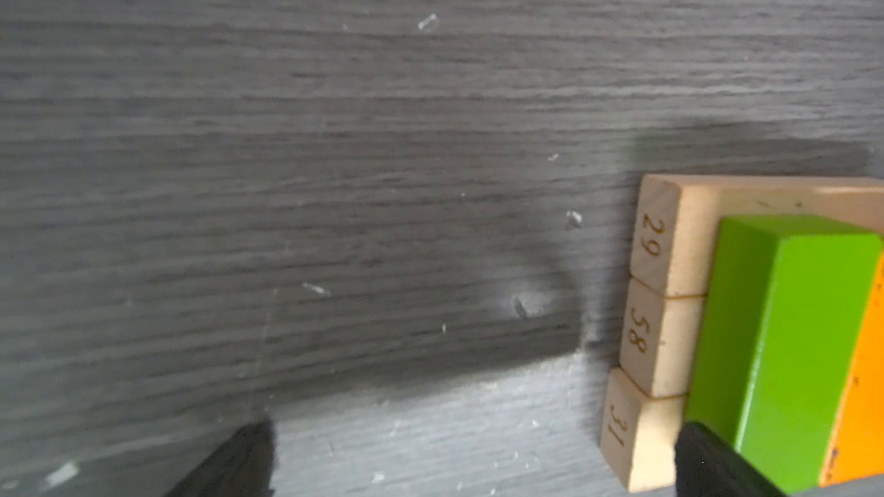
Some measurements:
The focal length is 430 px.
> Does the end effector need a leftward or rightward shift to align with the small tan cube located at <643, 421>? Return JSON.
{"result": "right"}
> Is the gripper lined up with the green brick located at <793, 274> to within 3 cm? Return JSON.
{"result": false}
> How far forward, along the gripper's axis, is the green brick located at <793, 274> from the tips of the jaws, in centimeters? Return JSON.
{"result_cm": 1.0}
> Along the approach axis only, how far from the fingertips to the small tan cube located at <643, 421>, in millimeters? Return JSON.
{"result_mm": 11}
